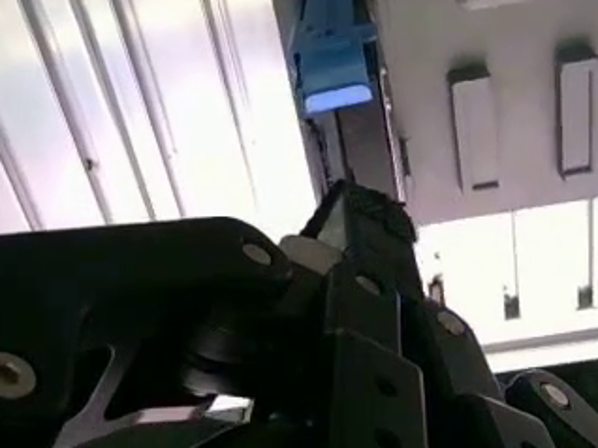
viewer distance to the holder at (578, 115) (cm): 33.7
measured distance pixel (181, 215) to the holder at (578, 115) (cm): 19.9
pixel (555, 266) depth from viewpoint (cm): 39.4
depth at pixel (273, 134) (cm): 36.5
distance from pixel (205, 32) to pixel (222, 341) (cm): 26.0
